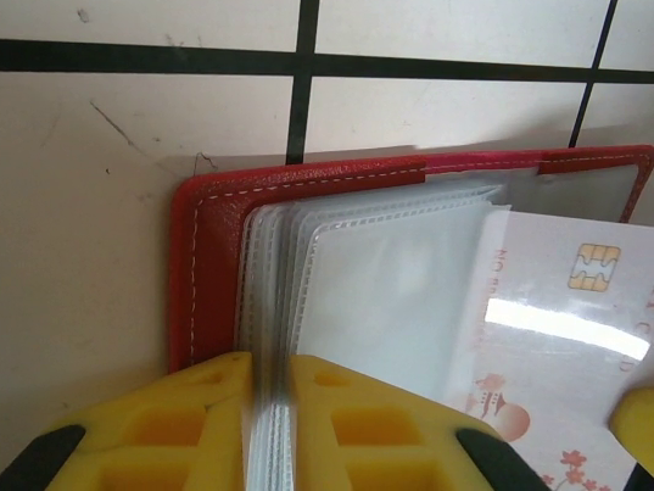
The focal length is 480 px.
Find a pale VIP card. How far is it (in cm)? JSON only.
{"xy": [554, 333], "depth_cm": 11.5}
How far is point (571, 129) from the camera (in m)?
0.137
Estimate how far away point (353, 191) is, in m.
0.093
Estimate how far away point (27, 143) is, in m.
0.065
